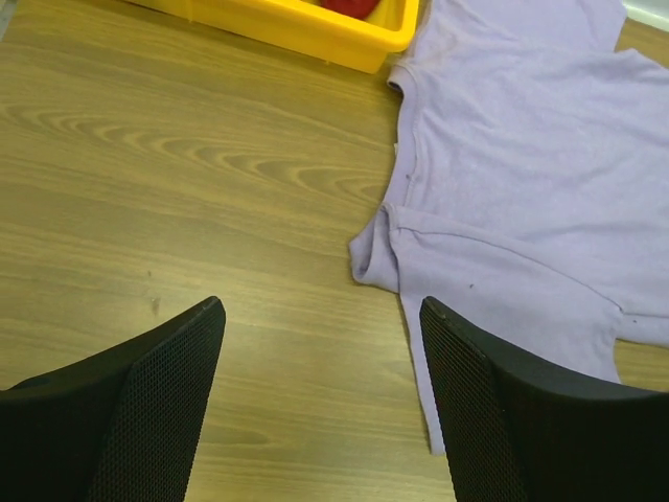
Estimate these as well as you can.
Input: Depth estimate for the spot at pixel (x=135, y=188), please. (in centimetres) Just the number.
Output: 32.1
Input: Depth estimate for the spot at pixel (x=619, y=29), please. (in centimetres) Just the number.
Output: 47.6
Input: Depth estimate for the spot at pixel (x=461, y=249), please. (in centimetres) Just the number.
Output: 36.2
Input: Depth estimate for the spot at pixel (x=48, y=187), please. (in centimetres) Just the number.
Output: 30.7
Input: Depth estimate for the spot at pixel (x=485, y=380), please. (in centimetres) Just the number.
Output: 8.8
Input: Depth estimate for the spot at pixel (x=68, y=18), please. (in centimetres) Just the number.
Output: 34.3
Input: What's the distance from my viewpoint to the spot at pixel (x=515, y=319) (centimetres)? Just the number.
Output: 36.0
